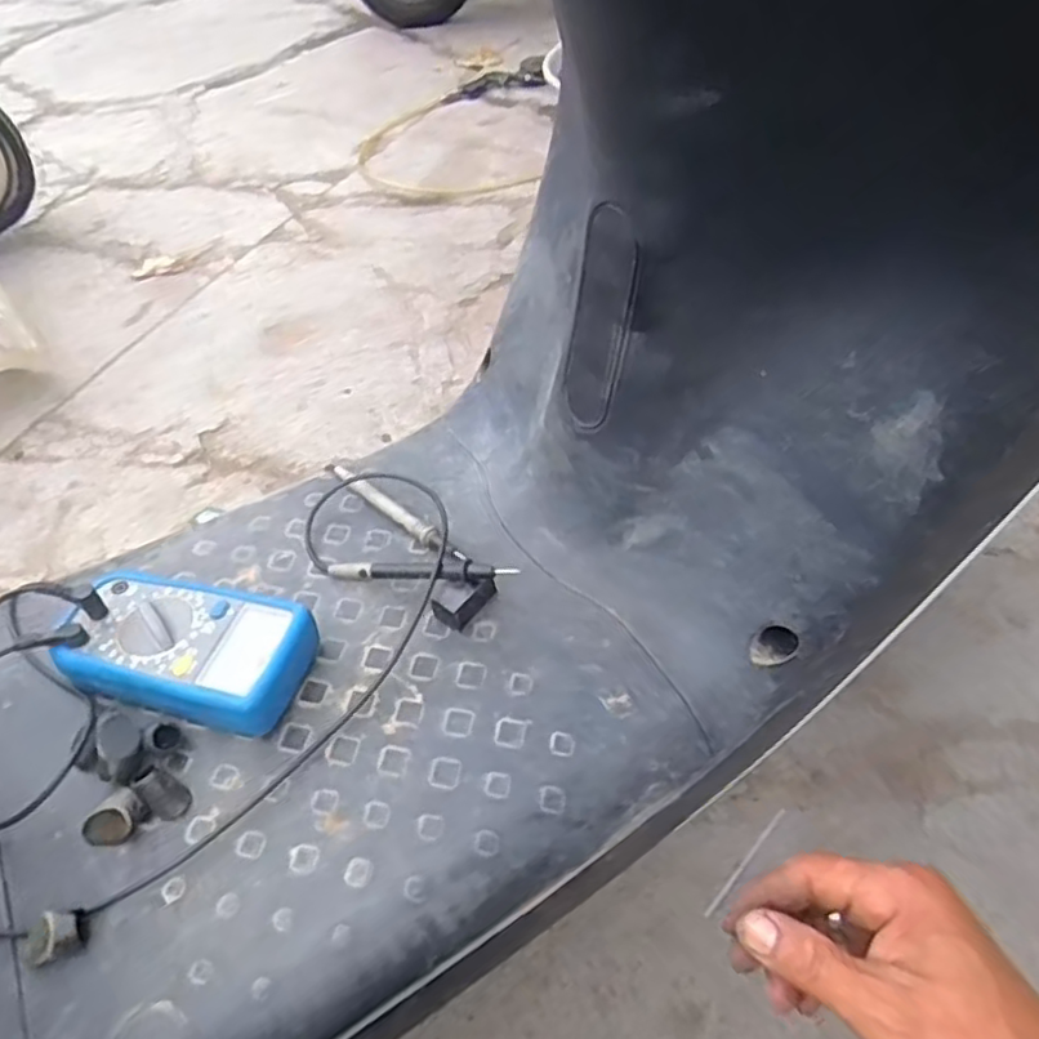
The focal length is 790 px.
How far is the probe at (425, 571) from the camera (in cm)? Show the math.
Opposite edges: (326, 571), (519, 571)
Actual size ≈ 11.5 cm
Size in pixels = 519 − 326 = 193 px
Depth = focal length × actual size / size in pixels = 790 × 11.5 / 193 = 47.1 cm
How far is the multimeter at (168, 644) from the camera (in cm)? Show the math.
Opposite edges: (49, 649), (291, 703)
Actual size ≈ 13.8 cm
Size in pixels = √((291 − 49)² + (703 − 649)²) = 248 px
Depth = focal length × actual size / size in pixels = 790 × 13.8 / 248 = 44.0 cm
